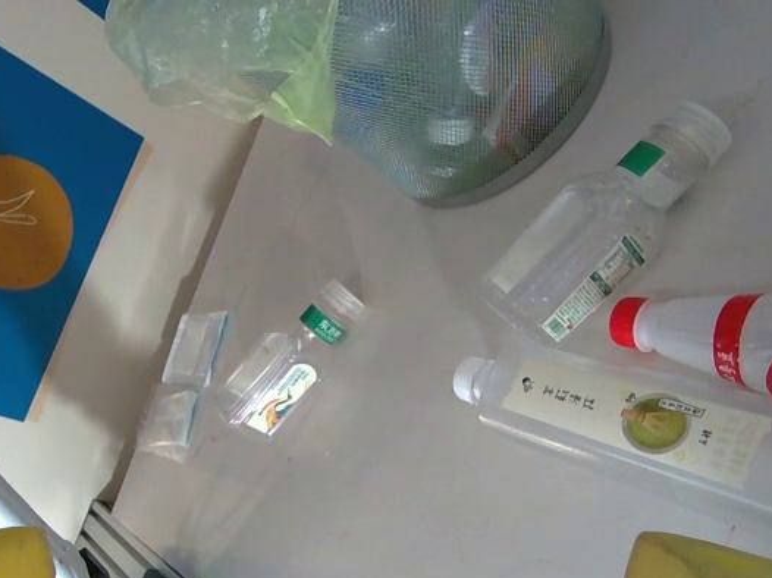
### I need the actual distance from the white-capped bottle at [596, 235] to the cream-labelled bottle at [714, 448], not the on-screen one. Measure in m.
0.143 metres

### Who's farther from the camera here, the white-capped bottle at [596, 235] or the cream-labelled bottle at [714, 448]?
the white-capped bottle

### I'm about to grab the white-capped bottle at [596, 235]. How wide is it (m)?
0.067 metres

